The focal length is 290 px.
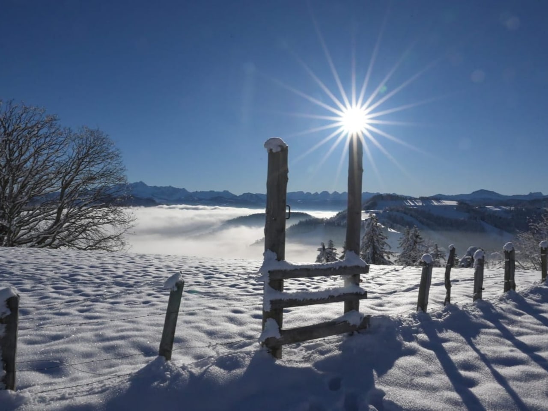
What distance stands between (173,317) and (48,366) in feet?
6.84

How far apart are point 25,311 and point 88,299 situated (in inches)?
46.4

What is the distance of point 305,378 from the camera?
3600mm

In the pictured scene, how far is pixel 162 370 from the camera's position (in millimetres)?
3365

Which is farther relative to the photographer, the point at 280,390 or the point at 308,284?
the point at 308,284

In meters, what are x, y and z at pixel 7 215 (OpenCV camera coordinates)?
(-14.50, 0.52, 15.85)

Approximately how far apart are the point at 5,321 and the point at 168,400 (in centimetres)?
173

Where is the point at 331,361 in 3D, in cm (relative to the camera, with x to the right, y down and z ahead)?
(79, 215, 400)

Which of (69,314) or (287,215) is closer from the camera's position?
(287,215)

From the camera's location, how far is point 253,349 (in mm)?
4133

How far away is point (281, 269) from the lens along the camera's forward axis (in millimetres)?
4094

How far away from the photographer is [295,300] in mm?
4215

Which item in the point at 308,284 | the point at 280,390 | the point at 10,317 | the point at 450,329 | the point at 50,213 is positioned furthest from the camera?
the point at 50,213

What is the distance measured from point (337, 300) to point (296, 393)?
66.1 inches

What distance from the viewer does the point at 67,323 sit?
217 inches

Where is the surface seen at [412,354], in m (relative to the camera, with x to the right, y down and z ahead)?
(2.05, 2.20, 4.30)

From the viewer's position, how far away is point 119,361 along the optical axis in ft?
14.0

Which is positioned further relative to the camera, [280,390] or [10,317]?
[280,390]

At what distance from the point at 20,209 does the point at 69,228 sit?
111 inches

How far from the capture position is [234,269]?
1170 cm

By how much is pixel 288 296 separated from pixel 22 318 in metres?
5.52

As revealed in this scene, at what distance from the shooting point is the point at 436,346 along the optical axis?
4.59 metres

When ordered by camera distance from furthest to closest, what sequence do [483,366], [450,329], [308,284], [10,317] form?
1. [308,284]
2. [450,329]
3. [483,366]
4. [10,317]
